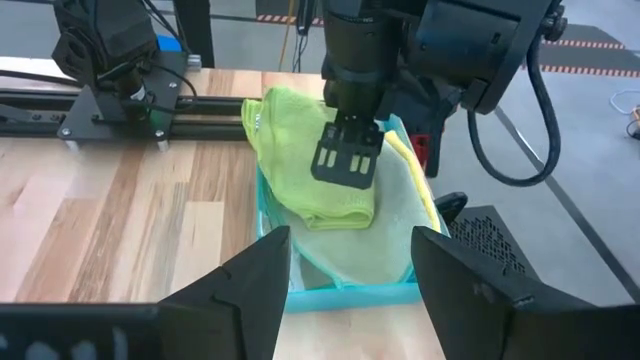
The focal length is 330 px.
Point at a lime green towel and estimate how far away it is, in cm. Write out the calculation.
Pixel: (285, 119)
Endpoints: (272, 89), (342, 228)
Size in the image = sqrt((342 - 272)**2 + (228 - 89)**2) = 156 px
Actual size ~ 17.8 cm
Distance = focal length * actual size / size in the image = 330 * 17.8 / 156 = 37.7 cm
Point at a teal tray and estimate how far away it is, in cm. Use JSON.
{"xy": [394, 294], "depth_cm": 30.5}
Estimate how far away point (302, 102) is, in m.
0.386
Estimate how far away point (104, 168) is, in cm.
39.2
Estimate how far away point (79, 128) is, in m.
0.393
